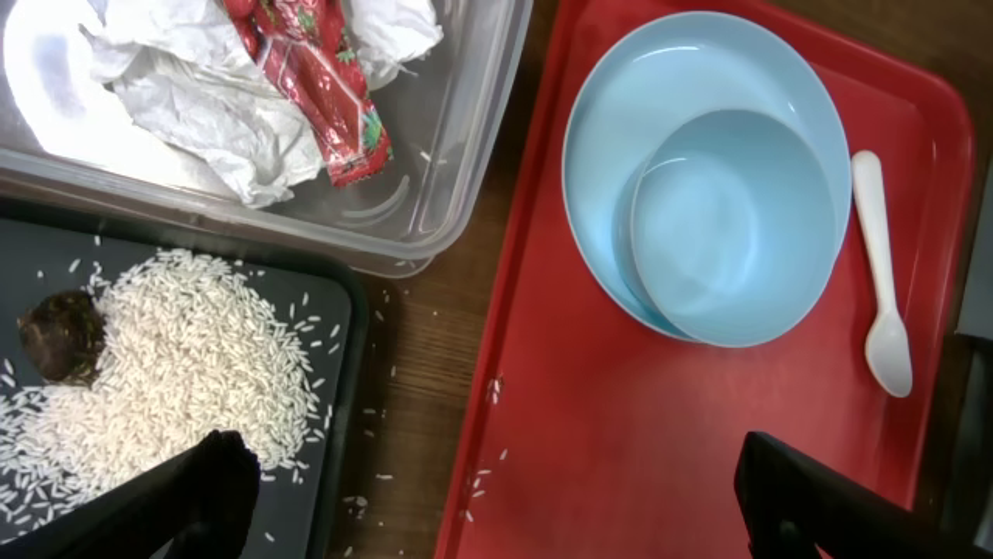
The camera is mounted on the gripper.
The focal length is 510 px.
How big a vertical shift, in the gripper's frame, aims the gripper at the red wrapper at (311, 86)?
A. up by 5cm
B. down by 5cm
A. up by 5cm

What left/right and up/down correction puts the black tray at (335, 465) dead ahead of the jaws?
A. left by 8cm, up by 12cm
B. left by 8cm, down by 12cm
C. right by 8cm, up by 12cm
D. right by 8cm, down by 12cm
B. left by 8cm, down by 12cm

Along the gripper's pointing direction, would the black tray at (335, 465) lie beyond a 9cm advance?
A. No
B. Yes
B. Yes

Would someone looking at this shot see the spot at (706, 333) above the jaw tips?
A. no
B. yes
B. yes

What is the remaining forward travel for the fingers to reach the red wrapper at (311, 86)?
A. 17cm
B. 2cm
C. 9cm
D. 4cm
A. 17cm

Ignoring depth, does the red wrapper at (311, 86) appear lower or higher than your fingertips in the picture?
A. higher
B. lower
A. higher

